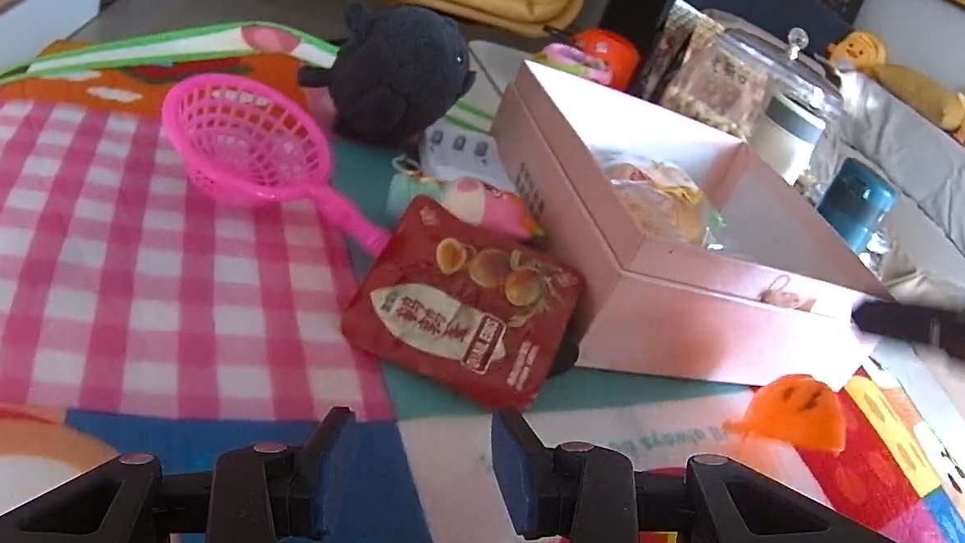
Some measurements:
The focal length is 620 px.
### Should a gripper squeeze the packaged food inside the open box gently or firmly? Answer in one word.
Gently

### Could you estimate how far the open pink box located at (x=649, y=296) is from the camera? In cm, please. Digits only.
23.0

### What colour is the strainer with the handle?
The strainer is bright pink.

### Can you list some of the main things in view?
Strainer, plush toy, snack packet, open box, jars, patterned cloth

